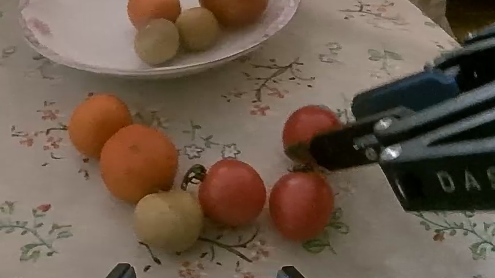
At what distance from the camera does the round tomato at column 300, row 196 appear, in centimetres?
17.7 cm

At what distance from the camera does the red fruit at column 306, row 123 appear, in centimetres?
19.0 cm

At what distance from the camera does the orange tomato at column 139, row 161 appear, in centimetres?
18.3 cm

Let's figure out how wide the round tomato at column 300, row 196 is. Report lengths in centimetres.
2.8 cm

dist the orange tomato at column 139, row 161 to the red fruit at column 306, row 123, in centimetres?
7.7 cm

